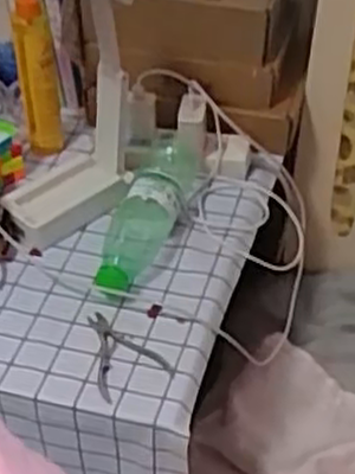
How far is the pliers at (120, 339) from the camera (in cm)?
87.7
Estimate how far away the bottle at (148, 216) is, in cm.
96.8
